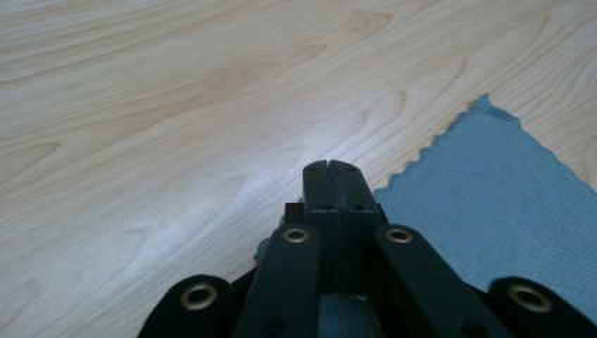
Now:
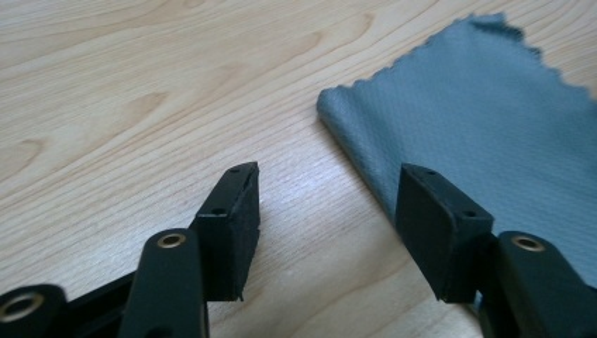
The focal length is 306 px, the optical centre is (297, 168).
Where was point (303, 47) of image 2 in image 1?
[353, 126]
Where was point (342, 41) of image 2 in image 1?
[385, 120]
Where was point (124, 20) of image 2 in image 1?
[190, 98]
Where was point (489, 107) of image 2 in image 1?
[506, 184]
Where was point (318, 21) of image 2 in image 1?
[362, 99]
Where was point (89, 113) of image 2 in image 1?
[180, 199]
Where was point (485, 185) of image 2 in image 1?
[509, 255]
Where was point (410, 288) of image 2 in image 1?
out of view
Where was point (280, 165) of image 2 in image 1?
hidden
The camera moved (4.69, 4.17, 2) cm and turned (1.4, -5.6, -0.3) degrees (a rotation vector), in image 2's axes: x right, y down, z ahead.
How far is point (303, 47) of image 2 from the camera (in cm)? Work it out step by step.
Same point in image 1: (353, 126)
Lens distortion: small
Without the rotation = (353, 126) rotated by (-1.4, 5.6, 0.3) degrees = (385, 133)
Disparity in y = 133 - 47 = 86 px
Pixels from centre = 133 - 168 = -35 px
Depth = (focal length · move down - pixels from centre · move ahead) / disparity = (306 · 4.17 - (-35) · 2) / 86 = (1276.02 - (-70)) / 86 = 1346.02 / 86 = 15.7 cm
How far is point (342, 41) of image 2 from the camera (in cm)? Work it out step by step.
Same point in image 1: (385, 120)
Lens distortion: small
Without the rotation = (385, 120) rotated by (-1.4, 5.6, 0.3) degrees = (418, 127)
Disparity in y = 127 - 41 = 86 px
Pixels from centre = 127 - 168 = -41 px
Depth = (focal length · move down - pixels from centre · move ahead) / disparity = (306 · 4.17 - (-41) · 2) / 86 = (1276.02 - (-82)) / 86 = 1358.02 / 86 = 15.8 cm
